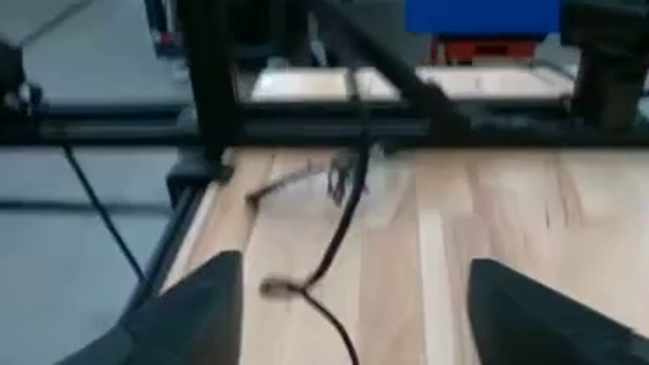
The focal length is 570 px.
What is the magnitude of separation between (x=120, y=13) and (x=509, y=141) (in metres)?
3.290

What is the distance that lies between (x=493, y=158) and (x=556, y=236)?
11.1 centimetres

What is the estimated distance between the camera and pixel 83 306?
1.412 metres

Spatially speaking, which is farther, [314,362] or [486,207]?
[486,207]

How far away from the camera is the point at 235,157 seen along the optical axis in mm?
544

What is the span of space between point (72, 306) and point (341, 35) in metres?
1.217

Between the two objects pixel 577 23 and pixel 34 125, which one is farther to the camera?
pixel 34 125

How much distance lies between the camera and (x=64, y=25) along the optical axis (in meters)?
3.232

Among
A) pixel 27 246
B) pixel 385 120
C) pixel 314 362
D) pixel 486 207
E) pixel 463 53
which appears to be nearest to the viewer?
pixel 314 362

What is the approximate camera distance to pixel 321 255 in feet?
1.394

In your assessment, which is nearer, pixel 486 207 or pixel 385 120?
pixel 486 207

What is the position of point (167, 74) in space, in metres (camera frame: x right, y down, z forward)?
(-0.713, -0.489, 2.551)

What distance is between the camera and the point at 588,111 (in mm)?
518

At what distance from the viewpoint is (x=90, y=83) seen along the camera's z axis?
2.533 m

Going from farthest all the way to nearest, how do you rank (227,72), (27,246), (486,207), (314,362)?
(27,246), (227,72), (486,207), (314,362)

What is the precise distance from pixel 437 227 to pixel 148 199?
1.482 metres

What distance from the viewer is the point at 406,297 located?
1.266 ft

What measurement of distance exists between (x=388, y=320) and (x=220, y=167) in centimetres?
22.9

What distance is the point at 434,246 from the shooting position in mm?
427

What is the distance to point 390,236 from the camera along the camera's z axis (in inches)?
17.26

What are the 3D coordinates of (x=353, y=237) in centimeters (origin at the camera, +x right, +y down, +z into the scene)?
(2.2, 4.2, 43.8)

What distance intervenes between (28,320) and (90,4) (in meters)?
2.693

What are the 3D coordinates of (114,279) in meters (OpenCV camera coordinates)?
(-0.556, 0.258, 1.484)
